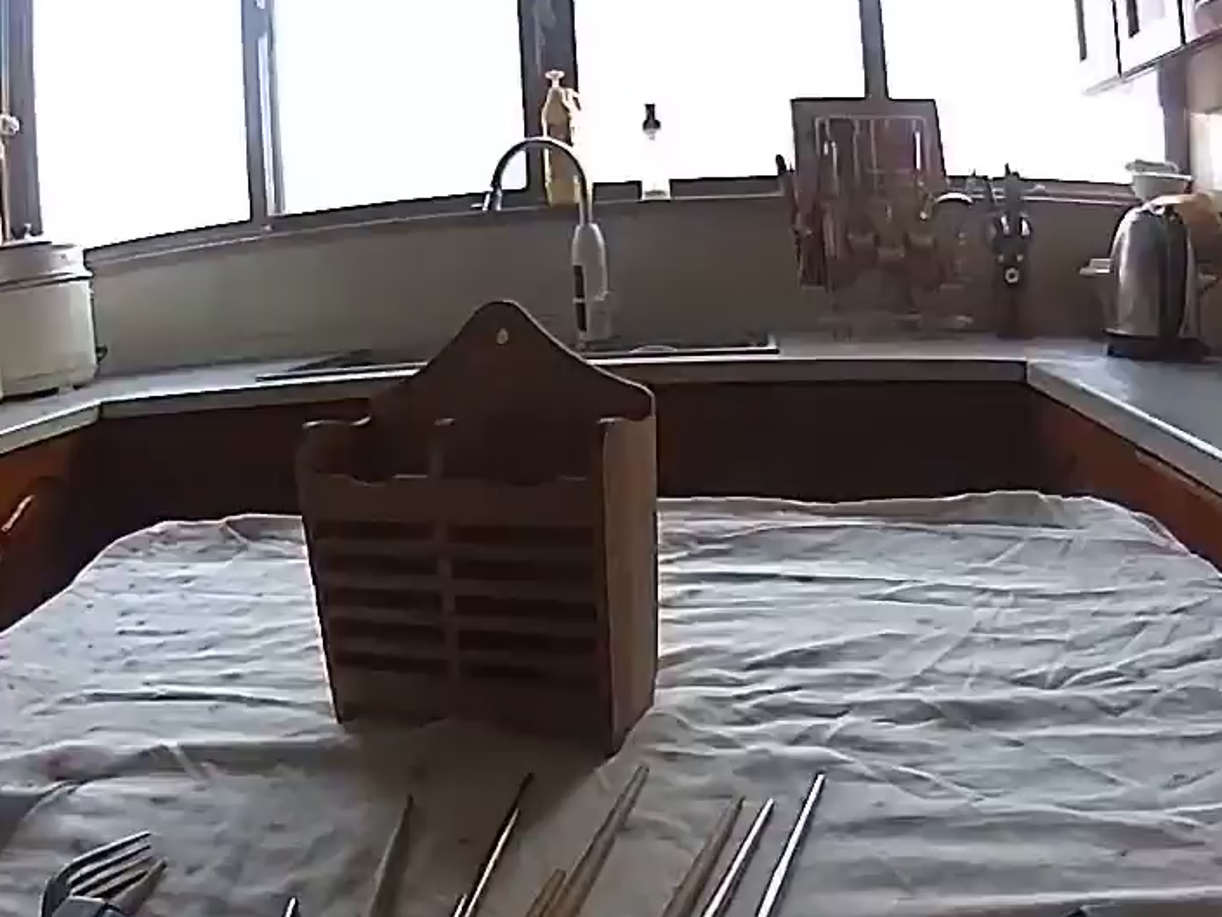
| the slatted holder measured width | 155 millimetres |
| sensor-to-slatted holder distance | 437 millimetres |
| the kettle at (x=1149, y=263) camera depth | 1325 millimetres |
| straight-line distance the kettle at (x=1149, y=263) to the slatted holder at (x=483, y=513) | 1301 millimetres |
